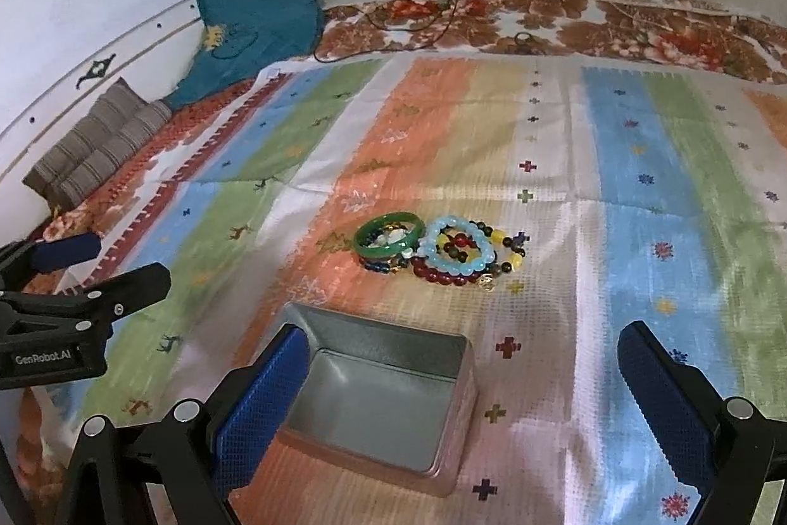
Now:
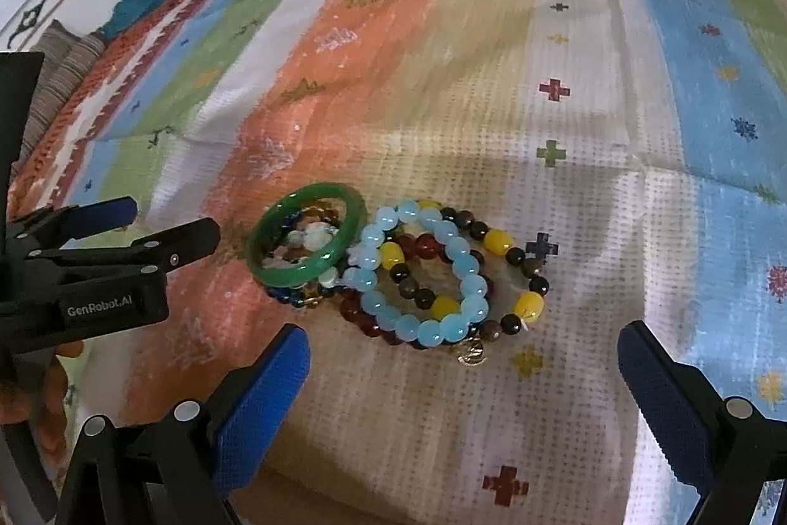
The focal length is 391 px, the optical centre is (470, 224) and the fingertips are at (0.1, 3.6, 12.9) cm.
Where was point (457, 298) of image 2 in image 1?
[479, 254]
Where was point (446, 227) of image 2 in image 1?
[472, 226]
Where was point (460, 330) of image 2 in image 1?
[481, 264]
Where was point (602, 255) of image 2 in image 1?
[553, 240]
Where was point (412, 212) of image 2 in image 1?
[453, 221]
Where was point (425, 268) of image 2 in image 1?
[462, 243]
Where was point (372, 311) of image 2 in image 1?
[433, 265]
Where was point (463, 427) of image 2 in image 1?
[483, 319]
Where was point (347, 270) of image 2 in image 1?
[419, 248]
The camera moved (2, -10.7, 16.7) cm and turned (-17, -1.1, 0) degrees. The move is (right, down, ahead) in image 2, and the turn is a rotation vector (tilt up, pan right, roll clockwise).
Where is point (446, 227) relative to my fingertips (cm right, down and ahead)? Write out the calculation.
In image 1: (472, 226)
Lens distortion: small
Corrected for the turn = (472, 226) rotated by (17, 1.1, 0) degrees = (480, 107)
Disparity in y = 107 - 227 = -120 px
Pixels from centre = 107 - 224 = -117 px
Depth = (focal length * move down - pixels from centre * move ahead) / disparity = (391 * (-10.7) - (-117) * 16.7) / (-120) = (-4183.7 - (-1953.9)) / (-120) = -2229.8 / (-120) = 18.6 cm
Right of the camera = (x - centre x) * depth / focal length = (446 - 470) * 18.6 / 391 = -1.1 cm
Down from the camera = (y - centre y) * depth / focal length = (227 - 224) * 18.6 / 391 = 0.1 cm
Offset = (right, down, depth) - fingertips = (-1.1, 0.1, 18.6) - (0.1, 3.6, 12.9) = (-1.2, -3.5, 5.7) cm
Between the fingers? no
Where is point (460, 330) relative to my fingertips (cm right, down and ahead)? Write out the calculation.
In image 1: (481, 264)
Lens distortion: small
Corrected for the turn = (481, 264) rotated by (17, 1.1, 0) degrees = (489, 147)
Disparity in y = 147 - 330 = -183 px
Pixels from centre = 147 - 224 = -77 px
Depth = (focal length * move down - pixels from centre * move ahead) / disparity = (391 * (-10.7) - (-77) * 16.7) / (-183) = (-4183.7 - (-1285.9)) / (-183) = -2897.8 / (-183) = 15.8 cm
Right of the camera = (x - centre x) * depth / focal length = (460 - 470) * 15.8 / 391 = -0.4 cm
Down from the camera = (y - centre y) * depth / focal length = (330 - 224) * 15.8 / 391 = 4.3 cm
Offset = (right, down, depth) - fingertips = (-0.4, 4.3, 15.8) - (0.1, 3.6, 12.9) = (-0.5, 0.7, 2.9) cm
Between the fingers? no
